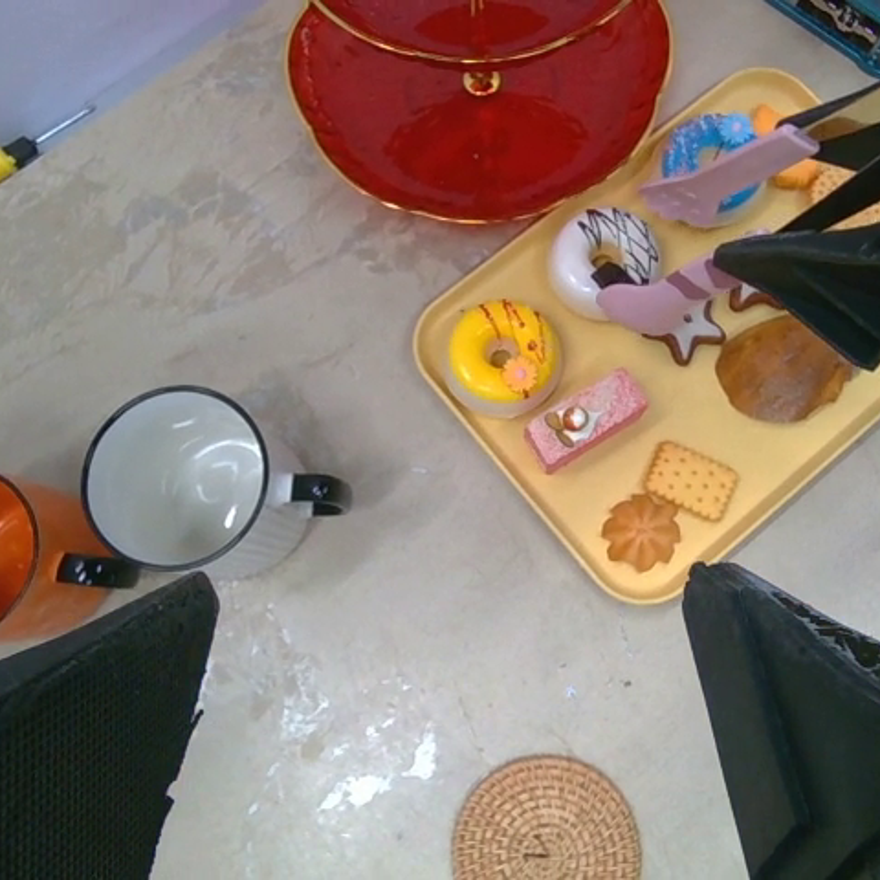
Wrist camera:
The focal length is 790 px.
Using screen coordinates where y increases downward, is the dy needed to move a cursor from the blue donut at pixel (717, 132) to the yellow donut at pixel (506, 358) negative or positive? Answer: positive
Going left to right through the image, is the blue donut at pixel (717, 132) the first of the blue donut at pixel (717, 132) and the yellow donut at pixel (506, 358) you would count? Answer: no
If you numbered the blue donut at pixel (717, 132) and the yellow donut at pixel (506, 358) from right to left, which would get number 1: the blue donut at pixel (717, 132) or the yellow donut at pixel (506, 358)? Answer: the blue donut
